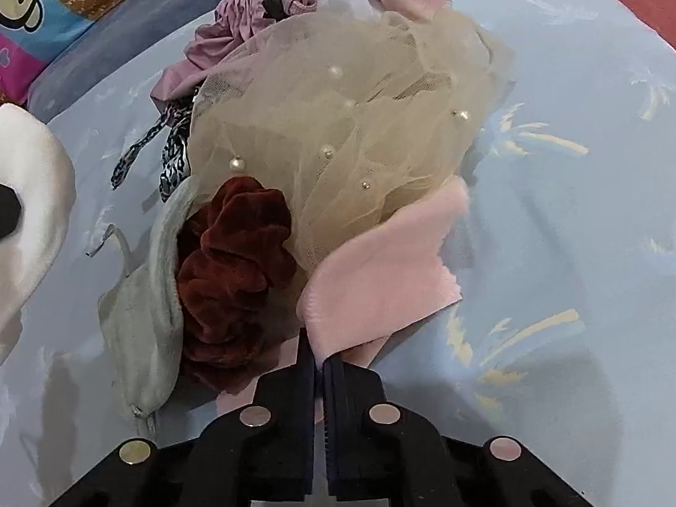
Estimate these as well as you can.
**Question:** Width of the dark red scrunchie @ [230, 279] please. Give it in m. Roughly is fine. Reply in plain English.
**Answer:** From the image, the width of the dark red scrunchie @ [230, 279] is estimated at 0.04m.

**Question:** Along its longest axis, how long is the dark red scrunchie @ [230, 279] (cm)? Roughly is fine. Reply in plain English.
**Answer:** At full length, the dark red scrunchie @ [230, 279] measures close to 7cm.

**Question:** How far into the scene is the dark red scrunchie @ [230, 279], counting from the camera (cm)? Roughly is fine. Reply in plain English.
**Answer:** The camera sees the dark red scrunchie @ [230, 279] at a depth of 11cm.

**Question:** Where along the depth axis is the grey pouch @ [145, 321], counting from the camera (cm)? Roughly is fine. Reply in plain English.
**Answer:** The z-distance from the camera to the grey pouch @ [145, 321] is 12cm.

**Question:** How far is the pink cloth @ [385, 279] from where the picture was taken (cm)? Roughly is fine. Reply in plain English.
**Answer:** The distance from the camera to the pink cloth @ [385, 279] is 11cm.

